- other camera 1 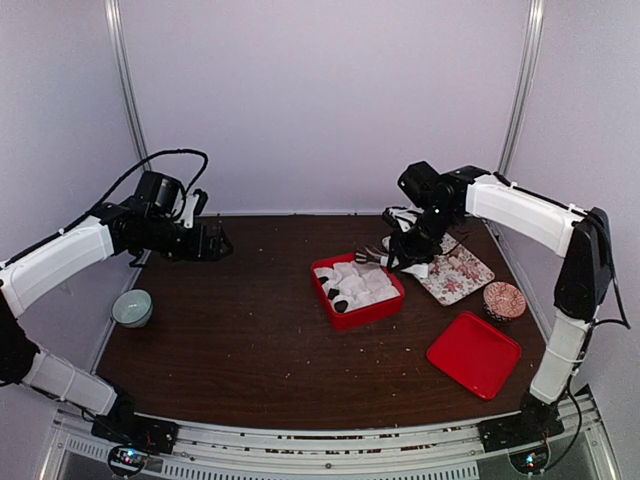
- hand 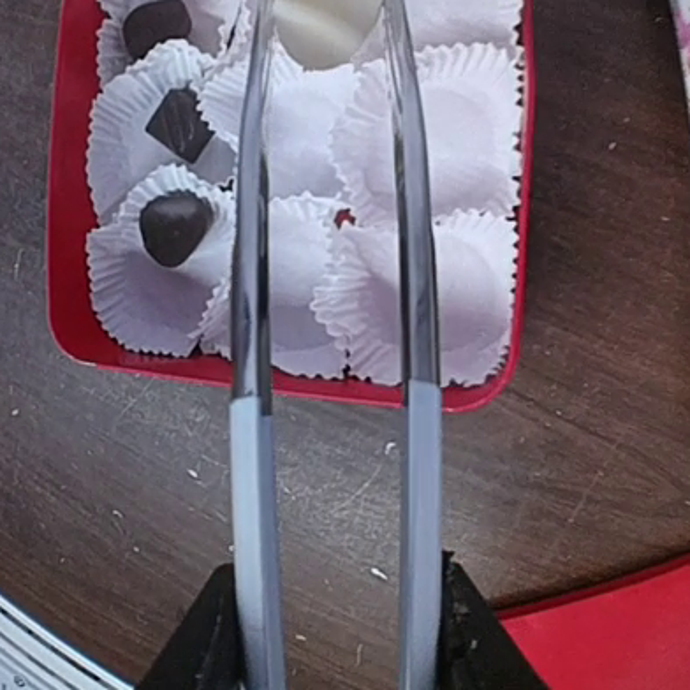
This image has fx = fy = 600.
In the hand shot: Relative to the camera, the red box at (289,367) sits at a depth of 22.9 centimetres.
